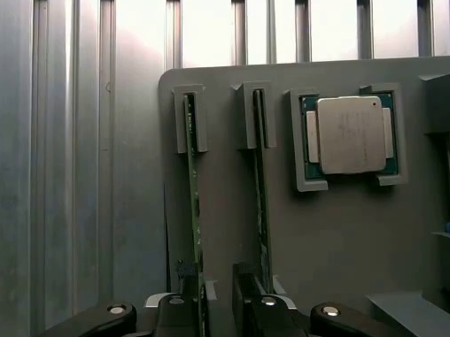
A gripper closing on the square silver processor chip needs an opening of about 3.7 cm.
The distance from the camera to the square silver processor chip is 19.2 cm.
